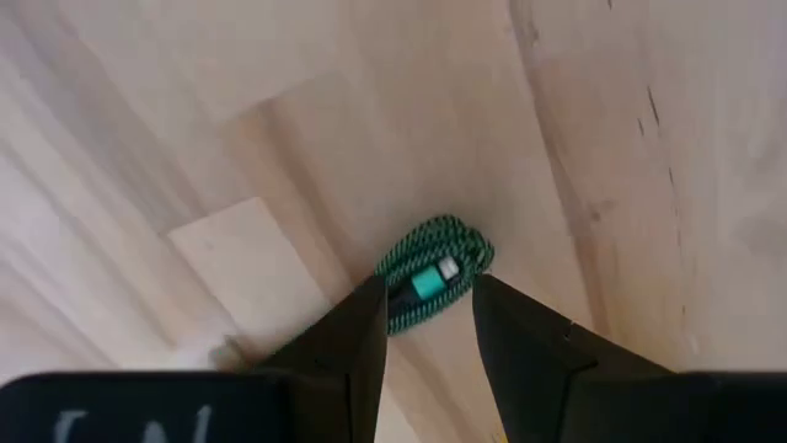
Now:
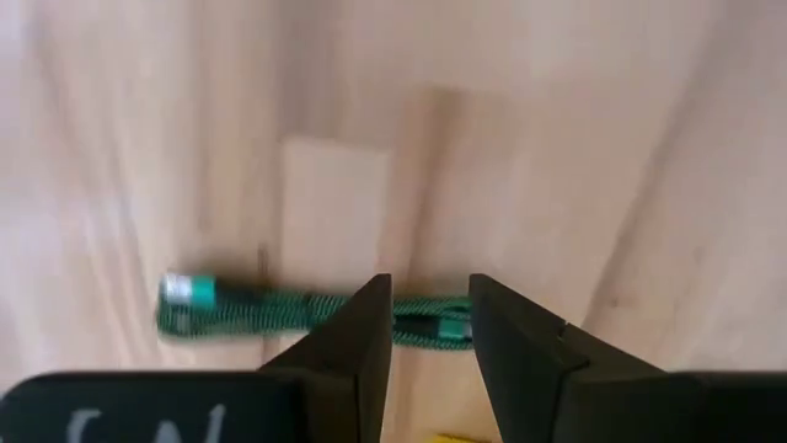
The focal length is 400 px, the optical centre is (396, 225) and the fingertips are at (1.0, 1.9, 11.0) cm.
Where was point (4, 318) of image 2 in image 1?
out of view
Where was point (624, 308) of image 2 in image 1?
[607, 214]
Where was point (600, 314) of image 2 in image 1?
[590, 237]
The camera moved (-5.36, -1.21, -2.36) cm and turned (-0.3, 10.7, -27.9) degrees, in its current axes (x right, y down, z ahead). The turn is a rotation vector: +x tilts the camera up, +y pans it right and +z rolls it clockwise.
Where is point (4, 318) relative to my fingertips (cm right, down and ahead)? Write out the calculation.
Same point in image 1: out of view, so can't triangulate
Estimated depth ≈ 21.6 cm
Right of the camera ≈ -21.5 cm
Down from the camera ≈ 5.1 cm
From the fingertips = (right, down, depth) − fingertips = (-21.5, 5.1, 21.6) − (1.0, 1.9, 11.0) = (-22.5, 3.2, 10.6) cm
If I closed now, would that point be between the fingertips? no
